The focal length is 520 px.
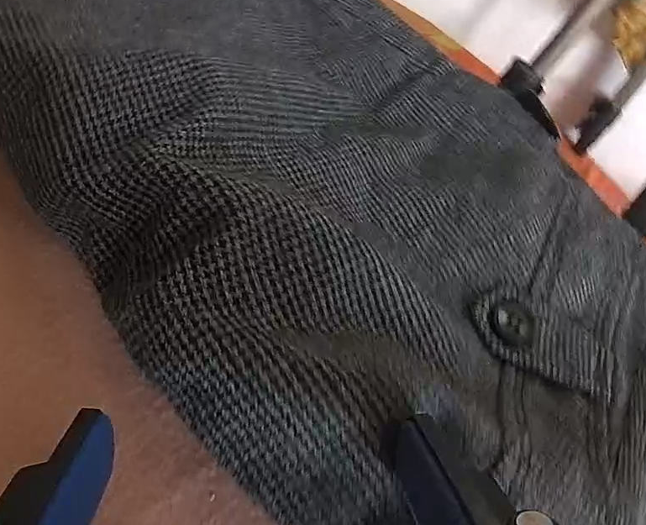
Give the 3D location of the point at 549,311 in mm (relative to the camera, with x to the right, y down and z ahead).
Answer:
(85, 17, 181)

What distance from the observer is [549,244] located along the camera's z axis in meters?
0.203

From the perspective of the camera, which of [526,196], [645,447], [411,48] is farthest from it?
[411,48]

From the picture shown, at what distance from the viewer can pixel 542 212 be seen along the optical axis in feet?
0.697

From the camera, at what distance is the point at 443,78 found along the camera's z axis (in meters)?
0.249

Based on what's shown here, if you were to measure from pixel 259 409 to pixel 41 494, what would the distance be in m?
0.051

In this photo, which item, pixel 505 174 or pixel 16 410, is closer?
pixel 16 410

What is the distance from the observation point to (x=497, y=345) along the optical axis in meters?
0.162

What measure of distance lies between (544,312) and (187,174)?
0.132 meters

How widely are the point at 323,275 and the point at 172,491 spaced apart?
0.232 ft

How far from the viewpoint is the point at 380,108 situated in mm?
220

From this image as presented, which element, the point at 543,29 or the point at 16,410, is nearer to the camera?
the point at 16,410

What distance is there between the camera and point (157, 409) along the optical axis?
0.138m

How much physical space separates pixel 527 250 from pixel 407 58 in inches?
4.56

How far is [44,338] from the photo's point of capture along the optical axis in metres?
0.135

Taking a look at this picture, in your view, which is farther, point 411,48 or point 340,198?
point 411,48

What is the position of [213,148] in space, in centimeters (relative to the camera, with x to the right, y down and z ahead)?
(-3.2, -3.4, 15.1)

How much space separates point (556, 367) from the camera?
166mm

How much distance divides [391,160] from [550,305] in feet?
0.268

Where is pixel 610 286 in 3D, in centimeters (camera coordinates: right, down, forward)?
(12.4, 0.9, 20.1)

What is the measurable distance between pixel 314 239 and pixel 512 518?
82mm

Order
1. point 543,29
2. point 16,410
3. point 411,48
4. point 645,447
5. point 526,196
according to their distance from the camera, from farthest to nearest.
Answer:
point 543,29 → point 411,48 → point 526,196 → point 645,447 → point 16,410

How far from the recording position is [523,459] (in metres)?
0.138
